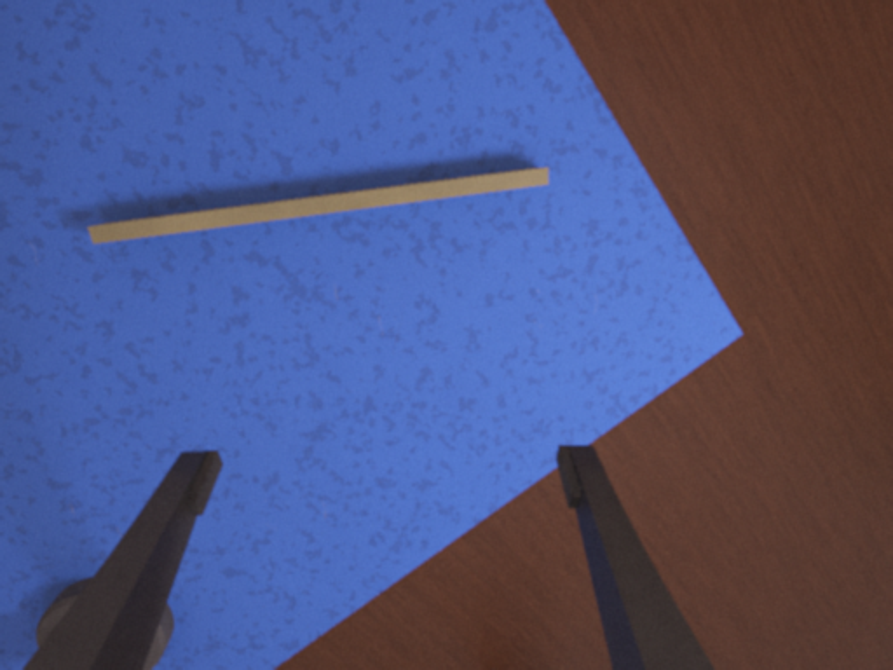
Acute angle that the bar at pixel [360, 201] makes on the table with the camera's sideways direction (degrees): 7
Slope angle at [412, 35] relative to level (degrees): 0
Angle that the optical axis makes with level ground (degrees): 70
